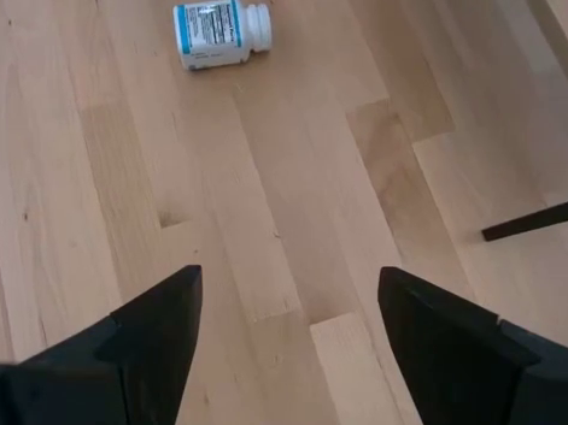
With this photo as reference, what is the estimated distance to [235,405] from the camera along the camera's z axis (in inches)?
12.10

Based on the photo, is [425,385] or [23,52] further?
[23,52]

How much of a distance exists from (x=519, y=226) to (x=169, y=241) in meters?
0.288

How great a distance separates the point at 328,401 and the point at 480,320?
10.67 inches

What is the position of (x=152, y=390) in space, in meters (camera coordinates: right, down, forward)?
(-0.023, 0.031, 0.067)

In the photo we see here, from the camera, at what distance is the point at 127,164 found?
344 millimetres

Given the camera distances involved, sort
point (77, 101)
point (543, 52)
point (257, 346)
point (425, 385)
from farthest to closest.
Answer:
1. point (543, 52)
2. point (77, 101)
3. point (257, 346)
4. point (425, 385)

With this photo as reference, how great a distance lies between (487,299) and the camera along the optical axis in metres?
0.340

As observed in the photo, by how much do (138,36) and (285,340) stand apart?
0.313 m

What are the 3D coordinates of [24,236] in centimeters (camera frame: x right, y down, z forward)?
(-22.5, 2.1, 32.5)

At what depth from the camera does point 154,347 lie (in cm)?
6.7

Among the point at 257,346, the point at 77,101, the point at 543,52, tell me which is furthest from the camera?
the point at 543,52

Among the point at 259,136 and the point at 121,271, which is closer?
the point at 121,271

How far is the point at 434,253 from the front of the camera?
346 millimetres

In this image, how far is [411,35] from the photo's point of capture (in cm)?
39.1

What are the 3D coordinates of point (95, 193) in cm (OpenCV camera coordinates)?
(-16.6, -1.7, 33.7)

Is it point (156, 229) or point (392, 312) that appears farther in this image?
point (156, 229)

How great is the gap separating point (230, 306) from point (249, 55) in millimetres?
223

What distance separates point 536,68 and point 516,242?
0.567 feet

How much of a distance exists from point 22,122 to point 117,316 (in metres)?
0.361

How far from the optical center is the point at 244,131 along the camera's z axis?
0.359m

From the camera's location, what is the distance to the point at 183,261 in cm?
33.0

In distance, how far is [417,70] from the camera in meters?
0.383
